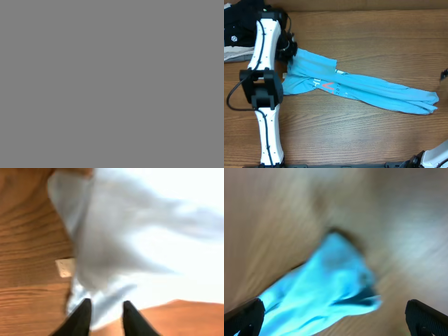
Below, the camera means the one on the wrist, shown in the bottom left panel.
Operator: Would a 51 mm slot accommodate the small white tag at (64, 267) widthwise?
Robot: yes
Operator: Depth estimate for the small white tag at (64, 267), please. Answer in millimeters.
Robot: 178 mm
